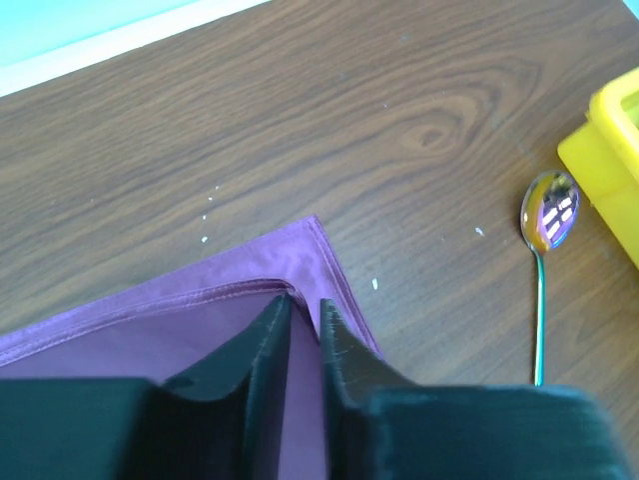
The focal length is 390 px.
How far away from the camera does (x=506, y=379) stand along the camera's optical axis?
24.8cm

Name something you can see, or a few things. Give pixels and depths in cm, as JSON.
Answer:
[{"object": "yellow tray", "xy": [609, 150], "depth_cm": 25.7}, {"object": "spoon", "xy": [548, 215], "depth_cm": 26.0}]

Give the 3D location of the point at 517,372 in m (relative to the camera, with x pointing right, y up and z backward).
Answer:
(0.124, -0.084, -0.250)

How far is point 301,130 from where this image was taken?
0.888 ft

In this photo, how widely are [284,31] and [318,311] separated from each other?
0.685 ft

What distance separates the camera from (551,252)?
277 millimetres

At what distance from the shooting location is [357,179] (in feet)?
0.88

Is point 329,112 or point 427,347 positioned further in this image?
point 329,112

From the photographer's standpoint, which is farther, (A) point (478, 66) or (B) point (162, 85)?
(A) point (478, 66)

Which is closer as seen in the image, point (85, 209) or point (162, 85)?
point (85, 209)

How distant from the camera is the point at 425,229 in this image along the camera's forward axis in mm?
266

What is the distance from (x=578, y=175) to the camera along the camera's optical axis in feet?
0.95

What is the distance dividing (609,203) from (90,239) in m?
0.35

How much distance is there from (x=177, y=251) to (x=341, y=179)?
0.12 m

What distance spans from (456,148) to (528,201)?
0.06 metres

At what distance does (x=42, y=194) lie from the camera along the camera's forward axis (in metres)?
0.23

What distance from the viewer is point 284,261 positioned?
245 millimetres

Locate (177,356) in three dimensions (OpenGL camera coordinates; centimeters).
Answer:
(-8.5, -6.5, -22.2)
